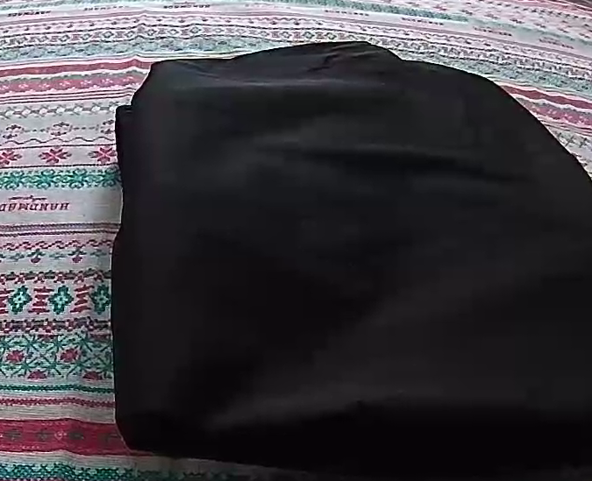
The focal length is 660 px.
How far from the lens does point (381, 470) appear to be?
0.197m

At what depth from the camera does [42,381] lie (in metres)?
0.221

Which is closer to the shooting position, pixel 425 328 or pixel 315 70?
pixel 425 328

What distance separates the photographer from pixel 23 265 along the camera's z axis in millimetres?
268

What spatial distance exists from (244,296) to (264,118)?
126 mm

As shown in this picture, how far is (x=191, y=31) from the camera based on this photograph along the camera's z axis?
492 millimetres

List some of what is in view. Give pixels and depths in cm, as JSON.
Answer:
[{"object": "black pants", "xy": [370, 258], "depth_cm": 24.6}]

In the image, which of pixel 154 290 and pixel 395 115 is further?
pixel 395 115

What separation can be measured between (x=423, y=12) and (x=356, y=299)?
0.442m

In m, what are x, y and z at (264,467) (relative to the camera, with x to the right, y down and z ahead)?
(-0.008, 0.066, 0.185)

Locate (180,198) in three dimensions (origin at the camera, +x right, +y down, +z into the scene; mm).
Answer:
(-42, -16, 238)

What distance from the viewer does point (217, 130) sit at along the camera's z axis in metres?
0.290

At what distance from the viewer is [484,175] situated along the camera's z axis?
0.309 meters

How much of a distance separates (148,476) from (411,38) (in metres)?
0.435

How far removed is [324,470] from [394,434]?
24mm

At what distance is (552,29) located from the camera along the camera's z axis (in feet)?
2.020

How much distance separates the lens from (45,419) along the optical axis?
0.208m

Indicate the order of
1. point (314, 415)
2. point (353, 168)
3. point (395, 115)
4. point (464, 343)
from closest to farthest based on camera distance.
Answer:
point (314, 415), point (464, 343), point (353, 168), point (395, 115)
